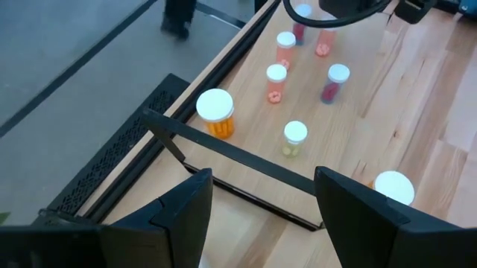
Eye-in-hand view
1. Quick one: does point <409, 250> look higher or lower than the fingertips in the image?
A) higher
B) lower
B
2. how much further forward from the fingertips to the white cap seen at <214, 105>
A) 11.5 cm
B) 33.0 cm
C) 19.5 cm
C
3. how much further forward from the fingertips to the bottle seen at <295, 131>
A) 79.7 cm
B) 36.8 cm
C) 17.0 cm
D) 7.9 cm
C
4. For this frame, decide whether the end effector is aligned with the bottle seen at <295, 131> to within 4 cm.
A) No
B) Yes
A
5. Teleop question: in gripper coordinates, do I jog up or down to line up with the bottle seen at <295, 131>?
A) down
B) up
A
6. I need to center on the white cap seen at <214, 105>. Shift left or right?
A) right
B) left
B
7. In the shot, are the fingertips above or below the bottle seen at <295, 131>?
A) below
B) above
A
